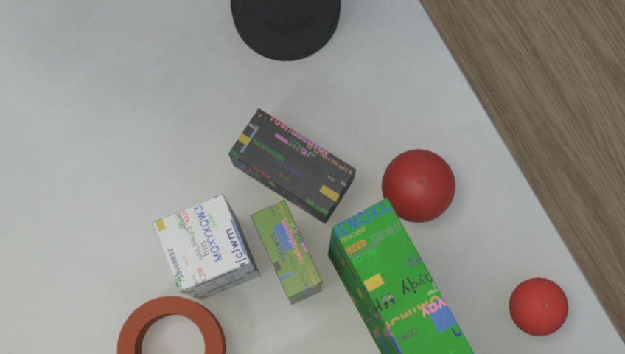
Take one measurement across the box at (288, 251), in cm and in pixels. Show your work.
Physical size ≈ 3.6 cm
Edges: (271, 260), (304, 244)
Size in the image = √((304 - 271)² + (260 - 244)²) = 37 px
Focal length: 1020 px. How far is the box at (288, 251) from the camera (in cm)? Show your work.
Depth = focal length · physical size / size in the image = 1020 · 3.6 / 37 = 99.2 cm
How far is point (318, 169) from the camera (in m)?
1.103
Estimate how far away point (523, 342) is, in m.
1.150
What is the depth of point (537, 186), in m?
1.907
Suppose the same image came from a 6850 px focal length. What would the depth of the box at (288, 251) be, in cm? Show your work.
Depth = focal length · physical size / size in the image = 6850 · 3.6 / 37 = 666.5 cm
